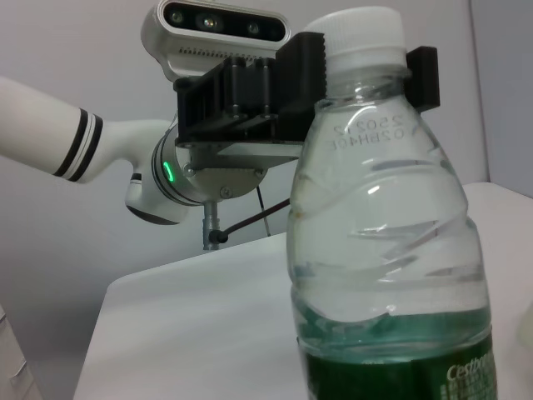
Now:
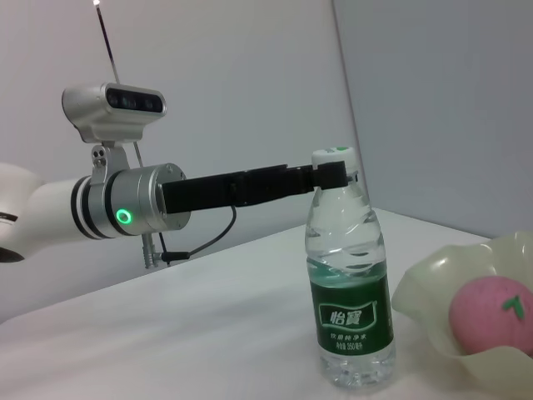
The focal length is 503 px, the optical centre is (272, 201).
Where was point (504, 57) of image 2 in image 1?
out of view
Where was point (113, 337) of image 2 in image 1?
[218, 310]
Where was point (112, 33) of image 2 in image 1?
out of view
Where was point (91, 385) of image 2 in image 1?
[197, 362]
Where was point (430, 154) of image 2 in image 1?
out of view
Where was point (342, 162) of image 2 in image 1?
moved
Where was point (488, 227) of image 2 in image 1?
out of view
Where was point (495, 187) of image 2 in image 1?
out of view
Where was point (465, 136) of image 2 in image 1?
out of view
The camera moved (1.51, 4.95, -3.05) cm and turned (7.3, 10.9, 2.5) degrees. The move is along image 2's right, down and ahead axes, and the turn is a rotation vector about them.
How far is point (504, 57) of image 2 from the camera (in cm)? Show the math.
Match in image 1: out of view, so can't triangulate
Depth by eye: about 54.1 cm
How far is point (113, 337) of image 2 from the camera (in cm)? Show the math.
Match in image 1: (218, 310)
Lens distortion: small
With the camera's turn undone = (218, 310) rotated by (-7.3, -10.9, -2.5) degrees = (121, 390)
Parallax in y = 390 - 337 = 53 px
Pixels from centre = 390 - 201 = 189 px
Depth = (focal length * move down - pixels from centre * move ahead) / parallax = (503 * 4.95 - 189 * (-3.05)) / 53 = (2489.85 - (-576.45)) / 53 = 3066.3 / 53 = 57.9 cm
